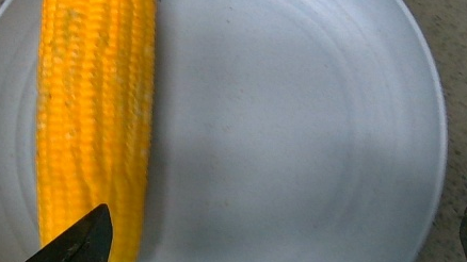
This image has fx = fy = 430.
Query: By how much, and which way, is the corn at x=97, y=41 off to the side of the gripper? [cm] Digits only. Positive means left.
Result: +7.0
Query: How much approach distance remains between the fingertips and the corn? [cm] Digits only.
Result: 9.5
